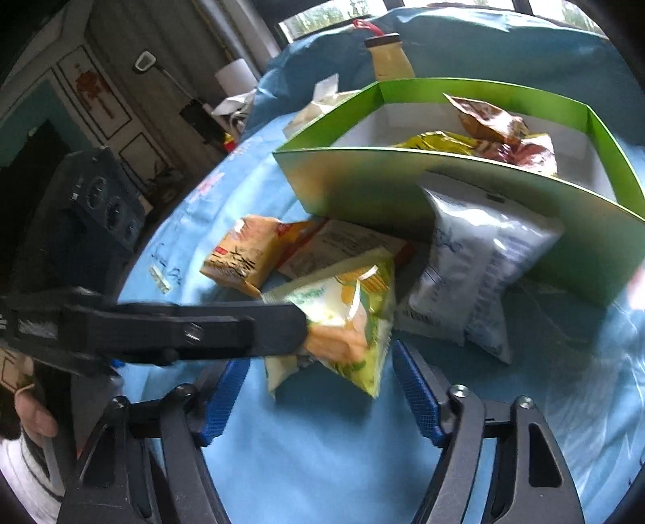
**Question:** Along the viewing direction, how far away is pixel (464, 333)?
**Answer:** Somewhere near 0.094 m.

**Question:** What depth would a depth sensor at the camera report for pixel (251, 482)?
**Answer:** It's 0.104 m away.

**Question:** Find the distance between pixel (485, 298) and the camera.
**Answer:** 0.082 m, roughly.

**Question:** How far from the camera would you say pixel (213, 315) is?
**Answer:** About 0.075 m from the camera.

